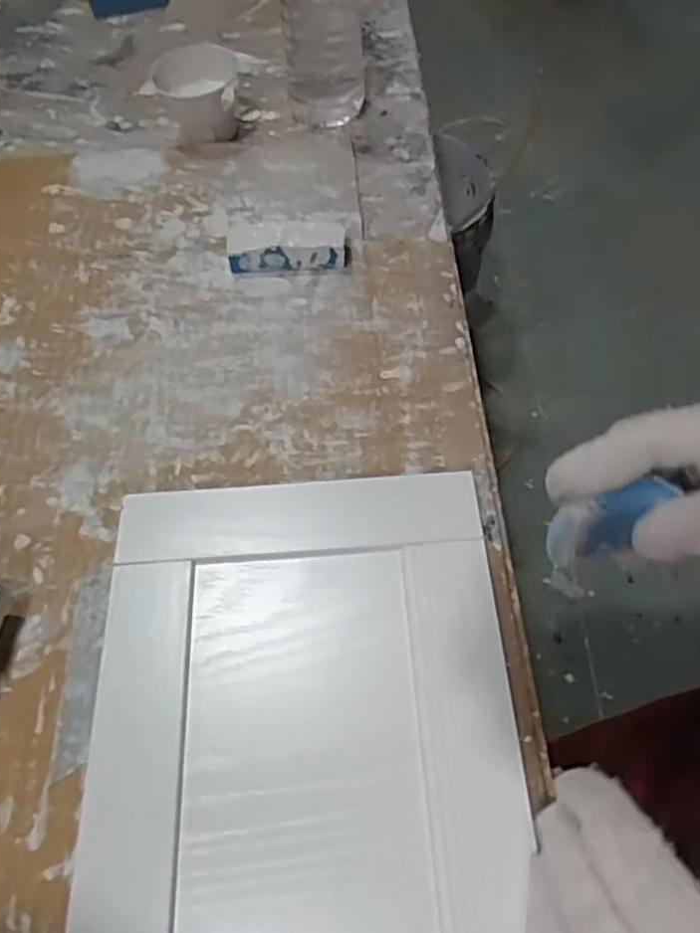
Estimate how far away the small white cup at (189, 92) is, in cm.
51.5
